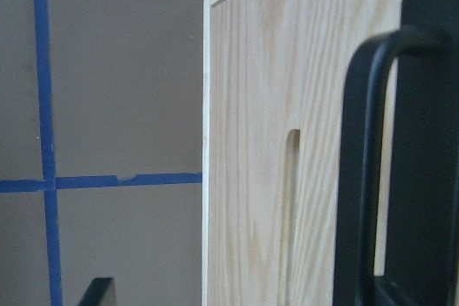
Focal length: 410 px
Operator: left or right for the handle located at (x=372, y=60)
Robot: right
Operator: how about the handle located at (x=372, y=60), up or down from the tool axis in the gripper cam?
Robot: up
